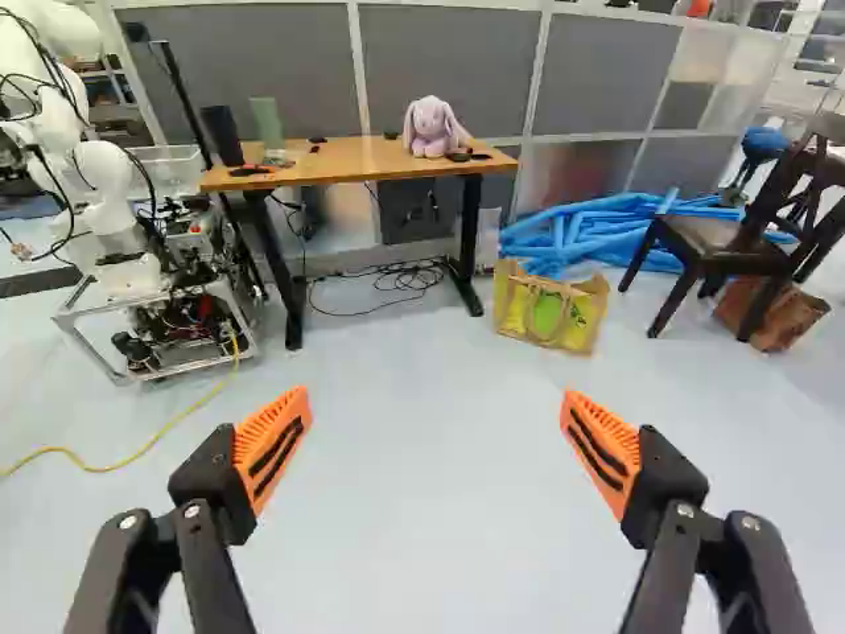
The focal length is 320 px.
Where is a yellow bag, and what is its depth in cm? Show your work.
Position in the image: (552, 311)
Edge pixels: (492, 297), (604, 317)
Apparent size = √((604 - 492)² + (317 - 297)²) = 114 px
Real size ≈ 47.6 cm
Depth = focal length × real size / apparent size = 320 × 47.6 / 114 = 133.6 cm
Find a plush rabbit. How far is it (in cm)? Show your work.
Position in the image: (433, 128)
Edge pixels: (402, 133), (458, 121)
Apparent size = √((458 - 402)² + (133 - 121)²) = 57 px
Real size ≈ 20.9 cm
Depth = focal length × real size / apparent size = 320 × 20.9 / 57 = 117.3 cm
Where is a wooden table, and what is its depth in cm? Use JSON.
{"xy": [355, 160], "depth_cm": 115.1}
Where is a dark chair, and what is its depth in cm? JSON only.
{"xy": [718, 245], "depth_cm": 126.7}
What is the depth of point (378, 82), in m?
1.423
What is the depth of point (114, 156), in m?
0.723
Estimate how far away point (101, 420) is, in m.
1.132
